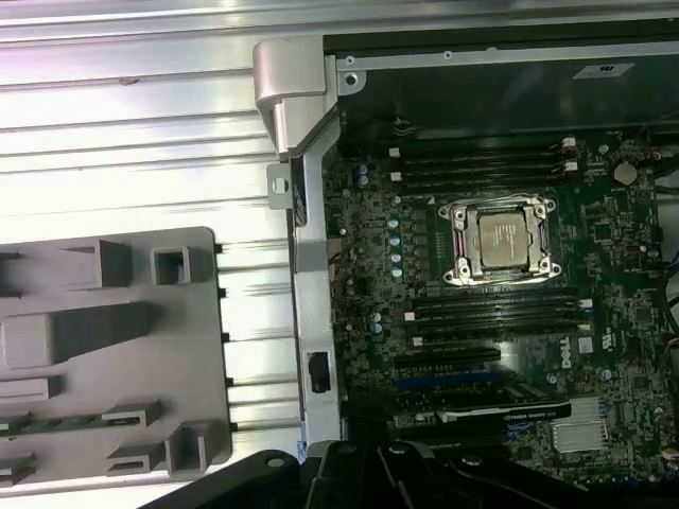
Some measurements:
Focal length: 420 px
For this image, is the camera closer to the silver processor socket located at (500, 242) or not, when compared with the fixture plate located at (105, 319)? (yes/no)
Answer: no
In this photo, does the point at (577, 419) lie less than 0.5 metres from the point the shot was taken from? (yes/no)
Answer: yes
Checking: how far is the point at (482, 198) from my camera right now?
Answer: around 36.0 centimetres
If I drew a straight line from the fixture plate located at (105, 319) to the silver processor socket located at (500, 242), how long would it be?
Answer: around 31.2 centimetres
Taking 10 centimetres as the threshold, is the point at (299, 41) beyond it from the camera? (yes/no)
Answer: yes
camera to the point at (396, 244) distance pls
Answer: around 35.1 centimetres
